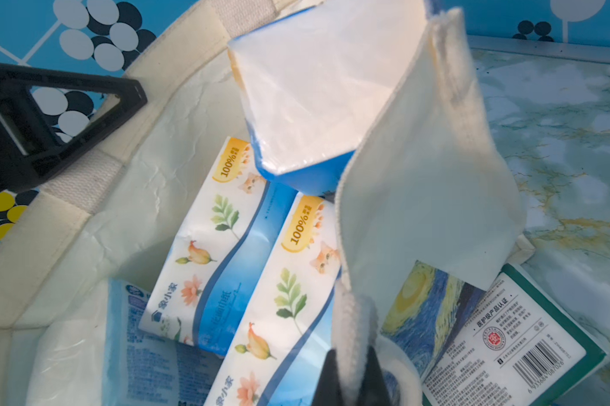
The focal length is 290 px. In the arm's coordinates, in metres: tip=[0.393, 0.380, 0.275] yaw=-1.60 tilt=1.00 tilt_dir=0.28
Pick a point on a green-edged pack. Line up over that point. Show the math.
Green-edged pack: pixel (504, 359)
Where the gripper would land: (434, 363)
Gap right in the image ≈ 0.055 m
Gap up in the image ≈ 0.003 m
Image right, in the arm's axes = (cos(yaw), sin(yaw)) = (cos(-1.60), sin(-1.60)) = (-0.029, -1.000)
Image up, in the arm's axes = (-sin(yaw), cos(yaw)) = (1.000, -0.029)
Move = gap right * image right + gap up * image up = 0.055 * (-0.029, -1.000) + 0.003 * (1.000, -0.029) = (0.001, -0.055) m
New position = tip + move = (0.393, 0.380) + (0.001, -0.055) = (0.394, 0.325) m
Length of the move = sqrt(0.001^2 + (-0.055)^2) = 0.055 m
Lined up before moving (within 0.02 m)? 0.055 >= 0.02, so no
